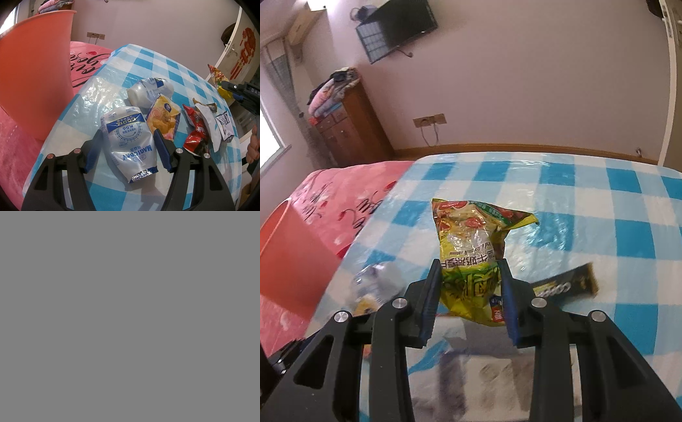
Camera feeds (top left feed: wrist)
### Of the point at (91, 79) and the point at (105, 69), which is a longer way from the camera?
the point at (105, 69)

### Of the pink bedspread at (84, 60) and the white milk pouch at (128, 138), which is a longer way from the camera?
the pink bedspread

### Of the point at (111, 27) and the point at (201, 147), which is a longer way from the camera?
the point at (111, 27)

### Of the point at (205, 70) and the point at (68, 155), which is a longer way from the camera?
the point at (205, 70)

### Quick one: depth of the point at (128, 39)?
1191 millimetres

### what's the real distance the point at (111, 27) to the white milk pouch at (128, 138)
1554 millimetres

